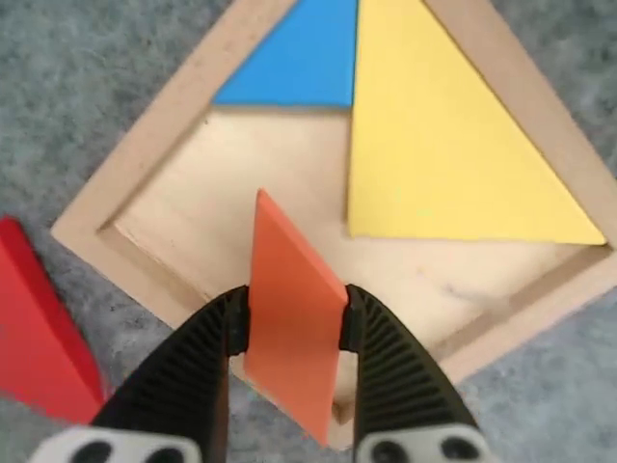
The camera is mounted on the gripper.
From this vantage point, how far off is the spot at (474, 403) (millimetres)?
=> 163 millimetres
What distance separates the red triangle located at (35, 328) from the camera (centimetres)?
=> 13.9 centimetres
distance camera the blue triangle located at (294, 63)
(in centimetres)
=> 10.4 centimetres
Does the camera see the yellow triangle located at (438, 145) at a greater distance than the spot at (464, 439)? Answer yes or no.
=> yes
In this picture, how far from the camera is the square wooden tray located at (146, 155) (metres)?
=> 0.116 metres
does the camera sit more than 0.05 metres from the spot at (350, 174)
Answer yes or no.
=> yes
